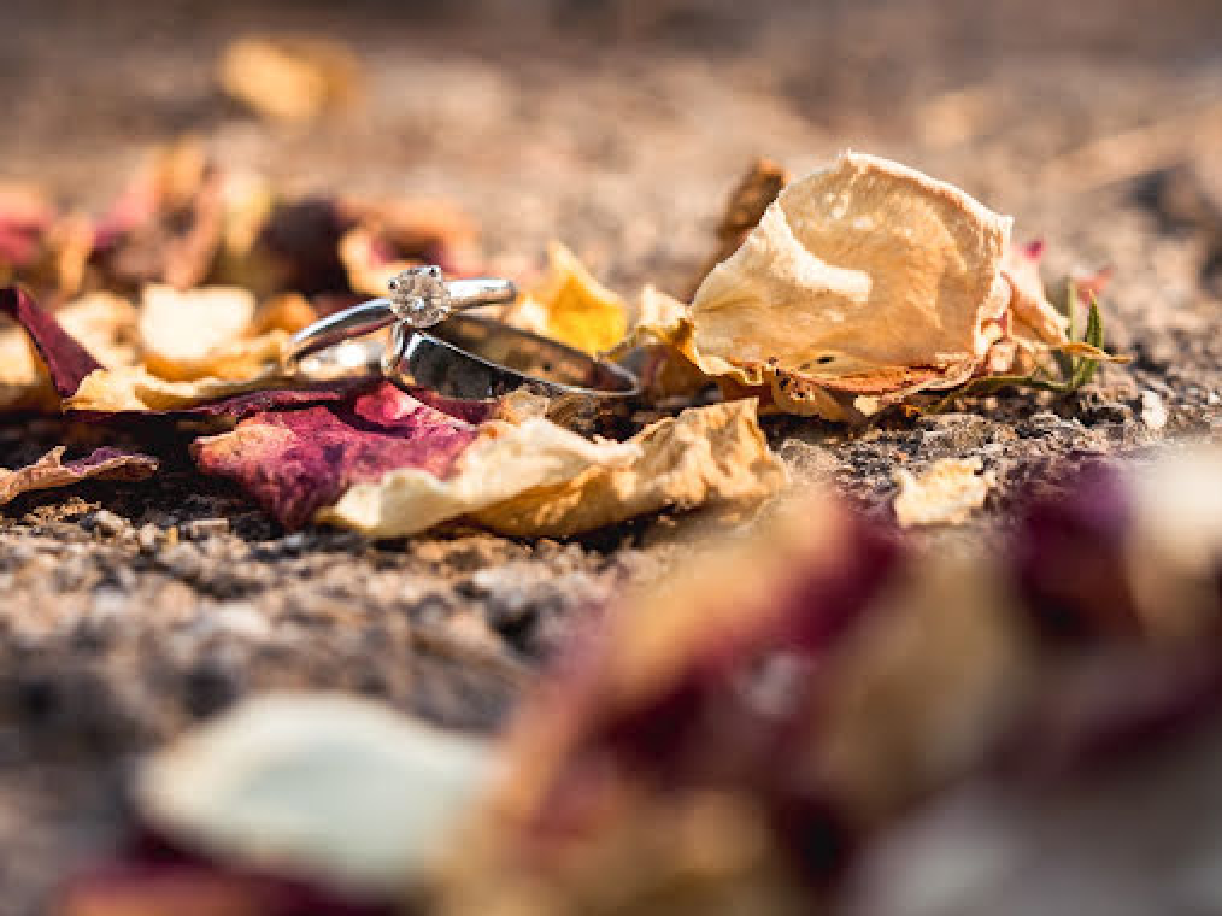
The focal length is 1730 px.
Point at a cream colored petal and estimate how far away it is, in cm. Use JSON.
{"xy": [577, 478], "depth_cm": 12.7}
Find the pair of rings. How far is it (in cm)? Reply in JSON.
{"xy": [463, 348], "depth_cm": 15.9}
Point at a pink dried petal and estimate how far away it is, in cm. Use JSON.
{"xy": [331, 449], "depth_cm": 13.6}
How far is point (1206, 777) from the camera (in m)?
0.087
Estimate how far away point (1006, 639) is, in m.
0.091
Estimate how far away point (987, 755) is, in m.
0.089
